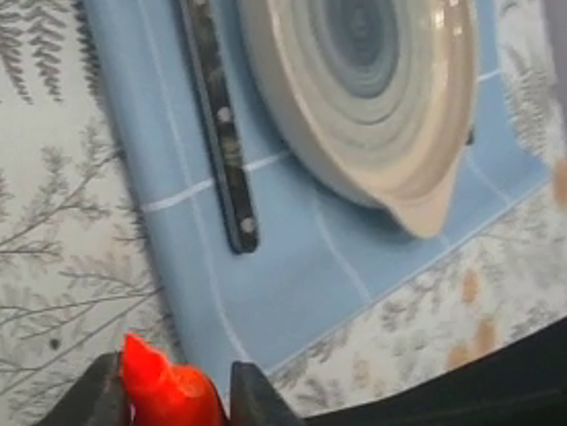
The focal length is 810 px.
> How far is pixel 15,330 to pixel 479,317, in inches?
Around 13.3 inches.
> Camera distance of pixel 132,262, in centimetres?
29.6 centimetres from the camera.
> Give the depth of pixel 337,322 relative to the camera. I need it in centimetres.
Somewhere near 36.7 centimetres.
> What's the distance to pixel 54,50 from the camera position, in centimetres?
Estimated at 27.7 centimetres.
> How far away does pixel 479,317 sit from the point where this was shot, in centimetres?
Approximately 51.8 centimetres.
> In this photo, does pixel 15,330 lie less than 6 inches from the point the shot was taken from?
No.
